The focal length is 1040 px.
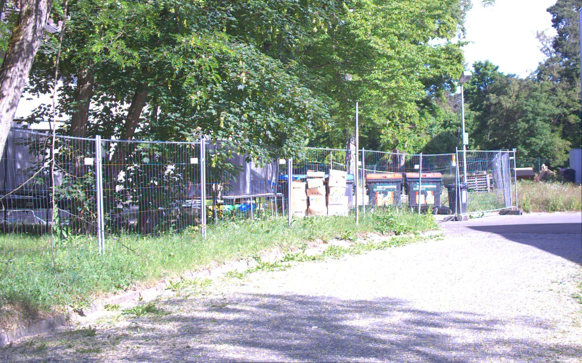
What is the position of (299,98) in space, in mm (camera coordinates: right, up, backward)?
(187, 1402, -18476)

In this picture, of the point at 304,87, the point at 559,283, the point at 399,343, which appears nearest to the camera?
the point at 399,343

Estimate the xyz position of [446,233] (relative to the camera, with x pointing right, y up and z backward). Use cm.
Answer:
(386, -136, -2555)

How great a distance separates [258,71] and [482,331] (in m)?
9.21

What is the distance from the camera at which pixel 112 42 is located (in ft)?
58.9

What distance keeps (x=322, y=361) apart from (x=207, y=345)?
52.0 inches

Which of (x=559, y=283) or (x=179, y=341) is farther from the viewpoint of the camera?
(x=559, y=283)

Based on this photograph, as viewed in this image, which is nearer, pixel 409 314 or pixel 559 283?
pixel 409 314

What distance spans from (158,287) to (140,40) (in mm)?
7039

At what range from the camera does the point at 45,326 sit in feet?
34.1

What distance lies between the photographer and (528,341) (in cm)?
938

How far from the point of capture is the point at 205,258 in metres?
15.8

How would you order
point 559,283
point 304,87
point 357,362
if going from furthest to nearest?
point 304,87, point 559,283, point 357,362

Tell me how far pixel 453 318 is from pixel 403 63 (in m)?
22.4

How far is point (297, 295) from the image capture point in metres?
12.9

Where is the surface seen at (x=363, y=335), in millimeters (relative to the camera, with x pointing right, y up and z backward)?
(693, -1459, -9637)

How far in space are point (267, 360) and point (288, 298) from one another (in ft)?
13.7

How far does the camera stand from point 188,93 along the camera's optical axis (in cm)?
2223

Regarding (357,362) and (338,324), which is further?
(338,324)

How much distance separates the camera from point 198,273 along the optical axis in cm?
1509

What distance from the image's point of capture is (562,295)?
12.7 metres

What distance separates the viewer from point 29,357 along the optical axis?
353 inches

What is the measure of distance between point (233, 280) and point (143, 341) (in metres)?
5.14
